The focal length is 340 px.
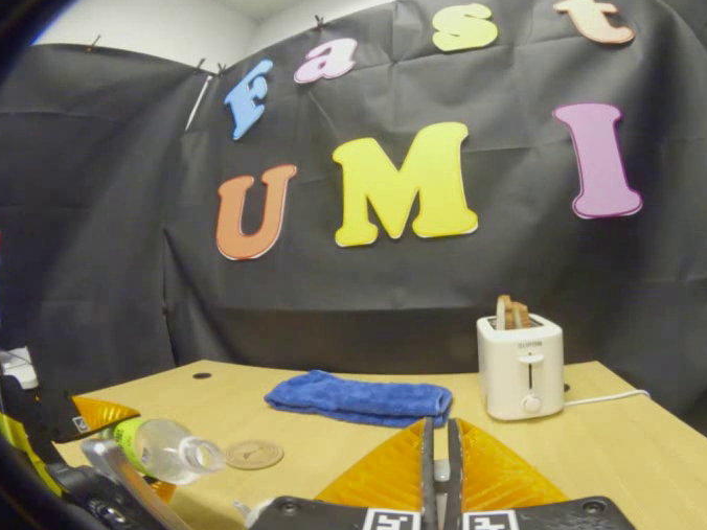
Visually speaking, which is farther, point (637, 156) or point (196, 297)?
point (196, 297)

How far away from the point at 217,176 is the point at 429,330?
97.0 centimetres

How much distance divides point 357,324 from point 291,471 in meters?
0.471

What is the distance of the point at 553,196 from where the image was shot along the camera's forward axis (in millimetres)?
599

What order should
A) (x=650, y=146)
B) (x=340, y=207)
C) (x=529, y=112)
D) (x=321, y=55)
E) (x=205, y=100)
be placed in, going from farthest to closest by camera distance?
(x=205, y=100), (x=321, y=55), (x=340, y=207), (x=529, y=112), (x=650, y=146)

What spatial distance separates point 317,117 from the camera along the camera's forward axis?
97.0cm

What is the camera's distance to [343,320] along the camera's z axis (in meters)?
0.816

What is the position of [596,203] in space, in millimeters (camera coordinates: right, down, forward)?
(485, -151, 541)

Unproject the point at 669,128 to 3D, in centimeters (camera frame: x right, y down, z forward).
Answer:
(67.7, -37.7, 43.8)

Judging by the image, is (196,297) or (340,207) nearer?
(340,207)

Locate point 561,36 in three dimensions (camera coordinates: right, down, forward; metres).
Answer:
(0.513, -0.763, 0.598)

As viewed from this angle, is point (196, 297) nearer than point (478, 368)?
No

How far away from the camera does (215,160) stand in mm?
1166

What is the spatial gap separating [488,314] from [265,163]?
0.856 m

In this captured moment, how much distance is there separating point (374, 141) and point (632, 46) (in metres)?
0.802

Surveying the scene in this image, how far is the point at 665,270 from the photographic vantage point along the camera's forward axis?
470 millimetres

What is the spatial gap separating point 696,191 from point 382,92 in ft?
2.922

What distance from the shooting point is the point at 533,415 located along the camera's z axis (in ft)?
1.348

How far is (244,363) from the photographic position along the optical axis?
982 millimetres

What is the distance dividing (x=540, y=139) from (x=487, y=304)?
0.450m

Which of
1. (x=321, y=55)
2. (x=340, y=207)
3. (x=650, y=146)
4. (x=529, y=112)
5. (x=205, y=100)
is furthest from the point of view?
(x=205, y=100)

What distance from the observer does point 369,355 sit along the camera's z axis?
79.1cm

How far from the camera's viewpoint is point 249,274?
97.5cm
